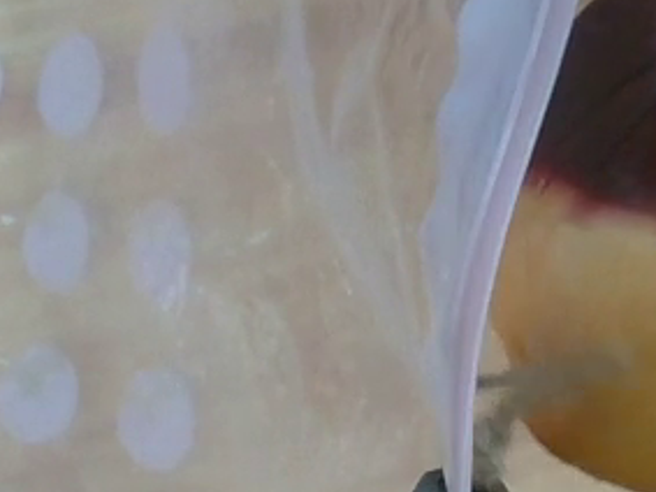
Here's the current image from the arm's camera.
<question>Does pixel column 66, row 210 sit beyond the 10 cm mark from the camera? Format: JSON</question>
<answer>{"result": true}</answer>
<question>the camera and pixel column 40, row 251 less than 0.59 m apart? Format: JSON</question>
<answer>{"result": true}</answer>
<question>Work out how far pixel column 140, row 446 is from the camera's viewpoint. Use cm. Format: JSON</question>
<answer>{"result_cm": 29.9}</answer>
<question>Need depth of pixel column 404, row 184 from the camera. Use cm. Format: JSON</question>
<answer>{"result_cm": 31.7}</answer>
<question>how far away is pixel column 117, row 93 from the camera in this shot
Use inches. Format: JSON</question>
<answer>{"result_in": 12.1}</answer>
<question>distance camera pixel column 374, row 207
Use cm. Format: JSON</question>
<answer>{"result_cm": 31.5}</answer>
